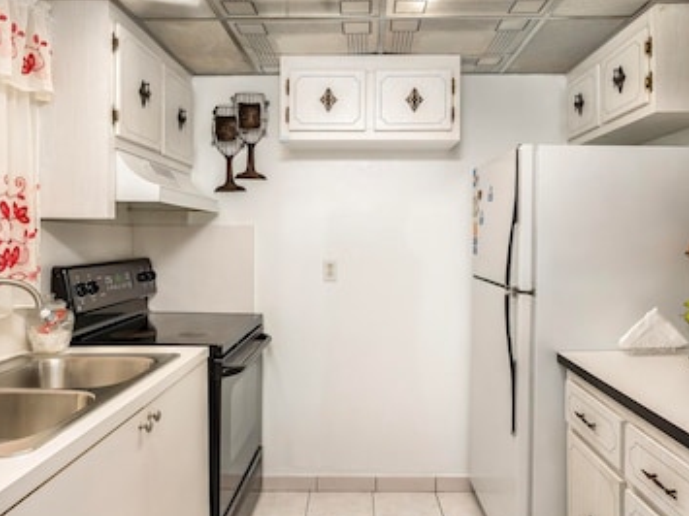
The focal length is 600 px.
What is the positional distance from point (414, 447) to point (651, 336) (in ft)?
5.02

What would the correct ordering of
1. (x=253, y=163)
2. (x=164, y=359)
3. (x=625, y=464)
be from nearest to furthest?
1. (x=625, y=464)
2. (x=164, y=359)
3. (x=253, y=163)

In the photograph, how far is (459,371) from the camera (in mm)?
3218

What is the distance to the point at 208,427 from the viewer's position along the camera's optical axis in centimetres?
227

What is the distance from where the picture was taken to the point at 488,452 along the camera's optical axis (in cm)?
270

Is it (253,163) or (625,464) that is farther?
(253,163)

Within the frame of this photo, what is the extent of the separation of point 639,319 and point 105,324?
209 cm

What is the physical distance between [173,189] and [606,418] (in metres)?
1.77

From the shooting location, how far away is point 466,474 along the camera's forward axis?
322 centimetres

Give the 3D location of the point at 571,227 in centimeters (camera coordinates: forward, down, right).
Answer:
(216, -11, 82)

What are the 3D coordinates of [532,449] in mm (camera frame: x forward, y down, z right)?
(2248, 706, 698)

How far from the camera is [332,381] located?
3235 mm

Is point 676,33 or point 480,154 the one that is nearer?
point 676,33

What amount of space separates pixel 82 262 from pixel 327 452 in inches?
62.1

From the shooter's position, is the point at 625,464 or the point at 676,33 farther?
the point at 676,33

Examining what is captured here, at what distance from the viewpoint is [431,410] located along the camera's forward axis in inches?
127

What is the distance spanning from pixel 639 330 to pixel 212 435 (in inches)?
62.2

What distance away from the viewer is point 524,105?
317cm

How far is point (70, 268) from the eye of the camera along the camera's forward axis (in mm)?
2429

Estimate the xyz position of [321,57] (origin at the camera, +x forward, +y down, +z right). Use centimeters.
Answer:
(286, -96, -11)

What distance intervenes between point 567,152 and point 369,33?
39.8 inches

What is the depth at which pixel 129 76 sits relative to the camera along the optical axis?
7.60ft

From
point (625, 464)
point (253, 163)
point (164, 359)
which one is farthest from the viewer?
point (253, 163)
